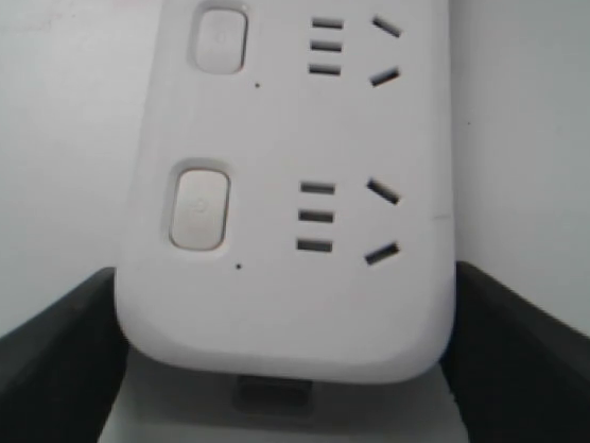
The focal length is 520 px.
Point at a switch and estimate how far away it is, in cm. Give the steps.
Pixel: (200, 208)
Opposite edges: (195, 250), (205, 170)
Size in the image = √((205 − 195)² + (250 − 170)²) = 81 px
Physical size ≈ 1.6 cm
Distance = focal length × physical size ÷ size in the image = 520 × 1.6 ÷ 81 = 10.3 cm
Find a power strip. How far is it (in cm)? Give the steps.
Pixel: (289, 240)
Opposite edges: (137, 168), (450, 168)
Size in the image = 450 − 137 = 313 px
Physical size ≈ 6.4 cm
Distance = focal length × physical size ÷ size in the image = 520 × 6.4 ÷ 313 = 10.6 cm
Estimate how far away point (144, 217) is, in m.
0.10
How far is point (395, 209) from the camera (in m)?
0.10
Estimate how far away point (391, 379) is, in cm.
9.5
